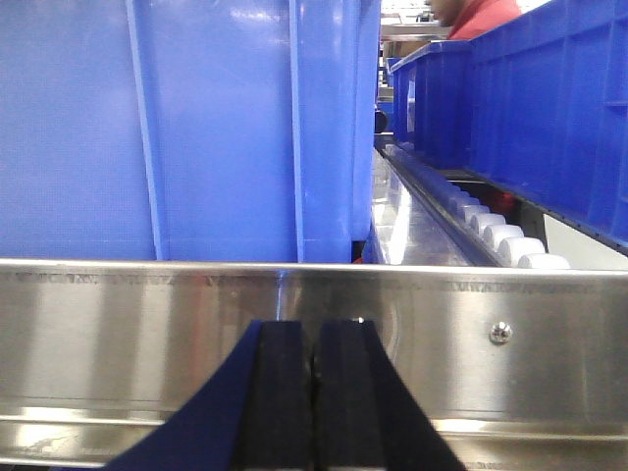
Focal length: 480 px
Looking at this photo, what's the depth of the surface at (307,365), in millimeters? 92 millimeters
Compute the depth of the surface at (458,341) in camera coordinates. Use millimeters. 190 millimeters
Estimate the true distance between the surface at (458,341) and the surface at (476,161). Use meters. 0.421 meters
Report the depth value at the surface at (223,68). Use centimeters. 21.2 centimeters
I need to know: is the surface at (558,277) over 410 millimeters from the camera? Nope
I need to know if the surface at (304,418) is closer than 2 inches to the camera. Nope
